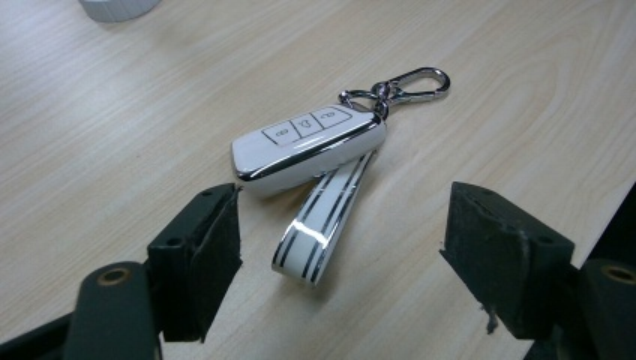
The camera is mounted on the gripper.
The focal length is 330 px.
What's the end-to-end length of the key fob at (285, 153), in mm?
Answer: I'd say 64 mm.
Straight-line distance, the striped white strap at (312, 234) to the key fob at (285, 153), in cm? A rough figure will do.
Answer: About 3 cm apart.
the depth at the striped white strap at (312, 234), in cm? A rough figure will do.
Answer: Around 12 cm.
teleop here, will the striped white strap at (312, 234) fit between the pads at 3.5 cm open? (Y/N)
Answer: Y
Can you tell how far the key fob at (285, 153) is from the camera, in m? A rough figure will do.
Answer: Looks like 0.13 m.
